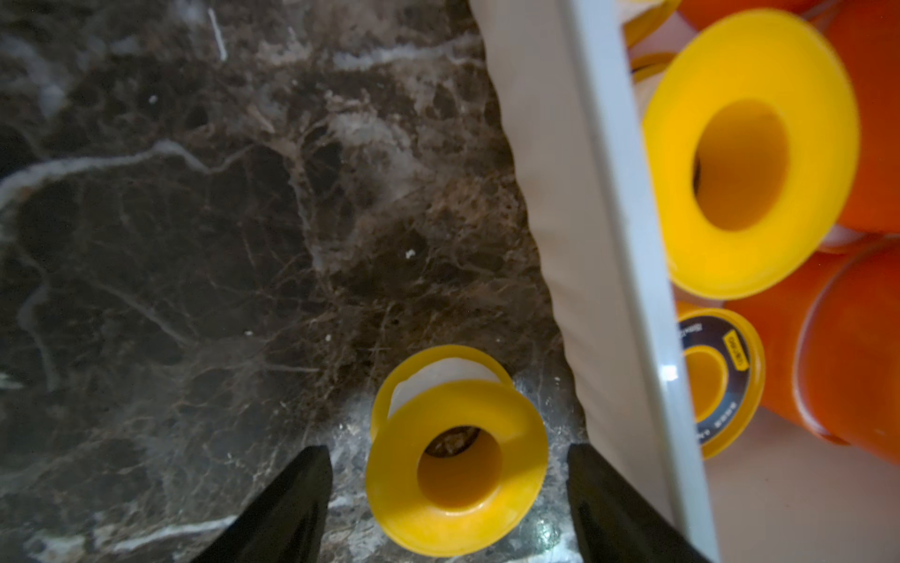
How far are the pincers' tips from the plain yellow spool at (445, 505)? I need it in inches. I'd put it at 0.6in.
